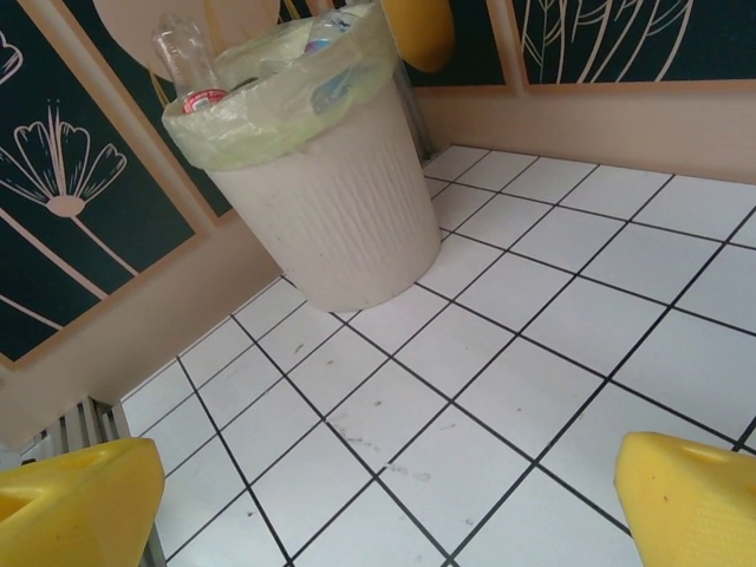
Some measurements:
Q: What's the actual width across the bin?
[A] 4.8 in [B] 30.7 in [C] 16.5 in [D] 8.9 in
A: D
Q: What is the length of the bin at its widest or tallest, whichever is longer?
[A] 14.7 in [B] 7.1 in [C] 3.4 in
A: A
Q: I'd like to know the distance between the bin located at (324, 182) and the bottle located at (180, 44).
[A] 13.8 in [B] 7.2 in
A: A
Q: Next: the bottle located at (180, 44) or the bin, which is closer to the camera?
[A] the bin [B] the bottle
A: A
